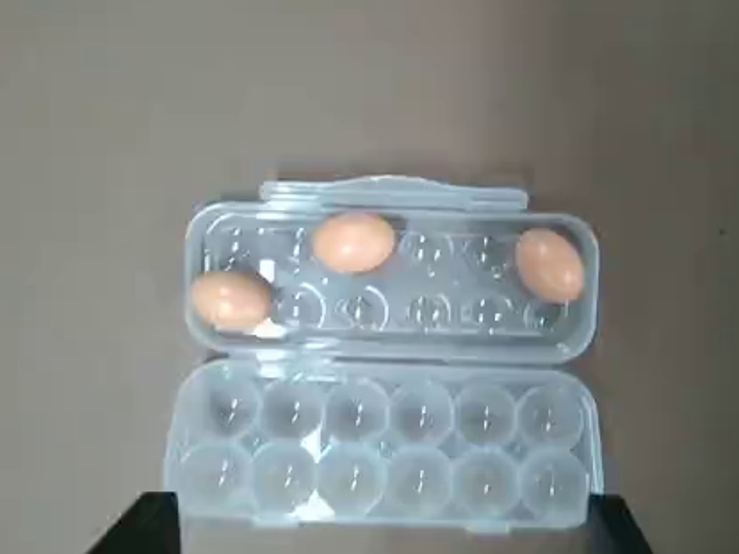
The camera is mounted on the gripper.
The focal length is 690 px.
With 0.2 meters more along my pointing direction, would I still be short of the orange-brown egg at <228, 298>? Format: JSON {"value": true}
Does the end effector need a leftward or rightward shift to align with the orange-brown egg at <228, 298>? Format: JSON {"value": "left"}
